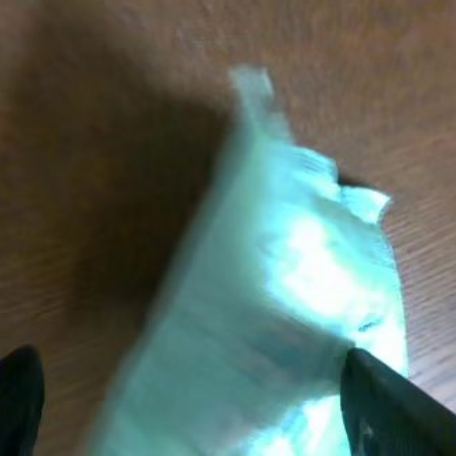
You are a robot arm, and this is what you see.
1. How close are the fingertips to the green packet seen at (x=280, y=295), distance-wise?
Approximately 1.0 in.
